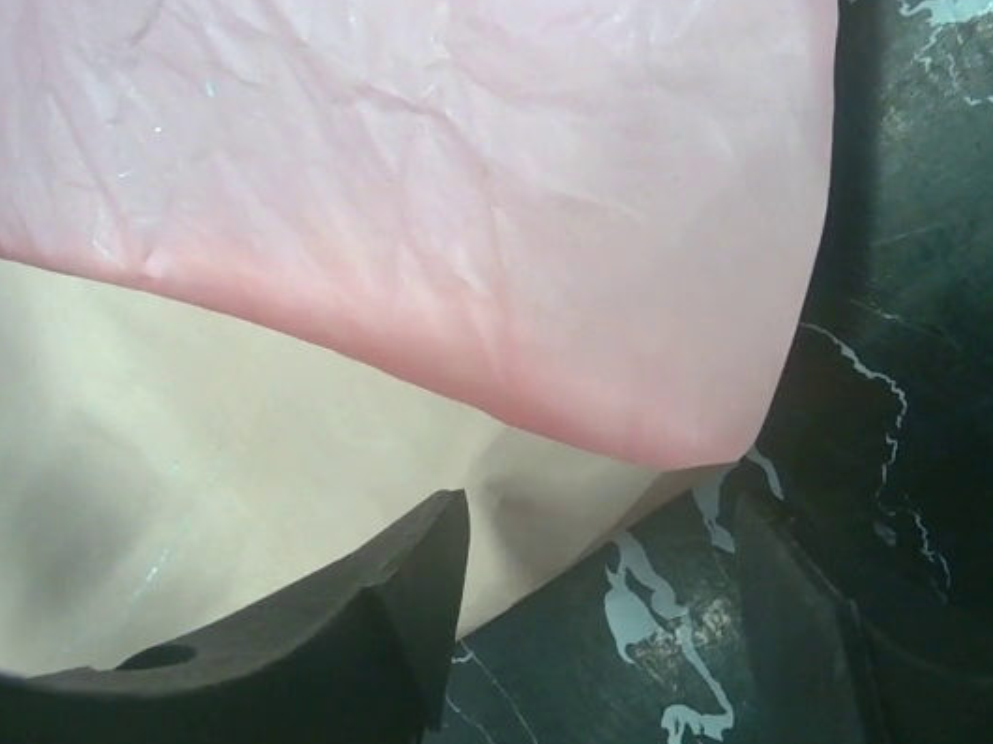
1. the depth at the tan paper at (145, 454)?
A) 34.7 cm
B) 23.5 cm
B)
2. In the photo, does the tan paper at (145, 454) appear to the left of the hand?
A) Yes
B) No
A)
